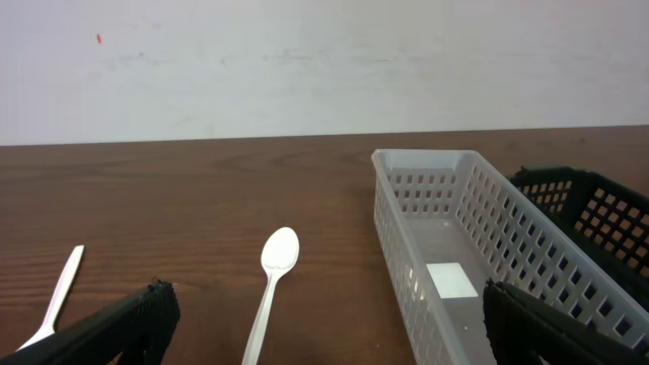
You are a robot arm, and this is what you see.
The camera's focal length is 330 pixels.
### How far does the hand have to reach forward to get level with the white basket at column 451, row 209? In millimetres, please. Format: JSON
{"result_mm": 286}

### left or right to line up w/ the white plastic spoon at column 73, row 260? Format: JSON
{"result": "left"}

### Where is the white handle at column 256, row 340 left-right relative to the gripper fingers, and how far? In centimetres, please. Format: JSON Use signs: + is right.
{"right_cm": -6}

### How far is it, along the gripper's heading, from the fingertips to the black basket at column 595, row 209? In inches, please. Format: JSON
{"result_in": 10}

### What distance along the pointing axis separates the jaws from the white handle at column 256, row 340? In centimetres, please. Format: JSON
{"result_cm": 11}

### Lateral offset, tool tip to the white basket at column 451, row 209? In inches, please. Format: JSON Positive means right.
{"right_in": 6}

